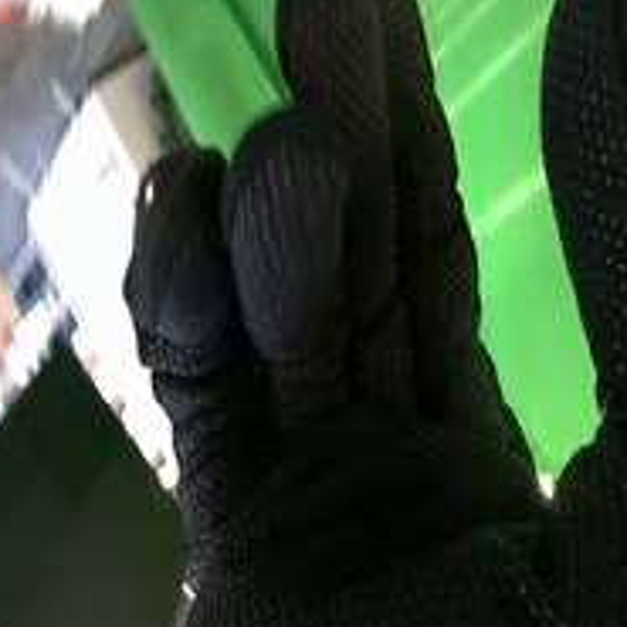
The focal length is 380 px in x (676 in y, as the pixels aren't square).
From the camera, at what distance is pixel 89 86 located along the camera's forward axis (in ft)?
9.018

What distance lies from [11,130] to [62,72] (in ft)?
1.129

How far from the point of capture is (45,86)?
2.403 metres

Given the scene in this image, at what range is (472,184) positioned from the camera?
775mm

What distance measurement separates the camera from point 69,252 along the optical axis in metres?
3.160

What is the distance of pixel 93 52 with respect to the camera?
261.3 cm

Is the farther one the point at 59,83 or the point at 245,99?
the point at 59,83

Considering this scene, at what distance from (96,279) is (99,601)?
2.895 m

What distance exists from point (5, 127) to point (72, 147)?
0.576 m

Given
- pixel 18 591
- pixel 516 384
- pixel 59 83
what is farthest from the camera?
pixel 59 83

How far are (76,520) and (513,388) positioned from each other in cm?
90.1

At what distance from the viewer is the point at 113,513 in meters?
0.717

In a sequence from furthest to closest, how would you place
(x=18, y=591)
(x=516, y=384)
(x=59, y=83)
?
(x=59, y=83) → (x=516, y=384) → (x=18, y=591)

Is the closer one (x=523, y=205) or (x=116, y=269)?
(x=523, y=205)

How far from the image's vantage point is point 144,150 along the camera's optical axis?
9.690 feet

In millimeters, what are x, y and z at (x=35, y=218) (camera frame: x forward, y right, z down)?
(3149, -2192, -426)

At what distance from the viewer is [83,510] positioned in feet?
2.253

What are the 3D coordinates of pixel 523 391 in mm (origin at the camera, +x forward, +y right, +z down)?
(862, 490, 102)

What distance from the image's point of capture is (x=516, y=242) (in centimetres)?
77.3

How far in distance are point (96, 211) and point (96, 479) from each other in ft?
8.816

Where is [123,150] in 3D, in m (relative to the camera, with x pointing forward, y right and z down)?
(2.825, -1.363, -0.663)

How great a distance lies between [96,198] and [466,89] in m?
2.972

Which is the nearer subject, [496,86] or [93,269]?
[496,86]
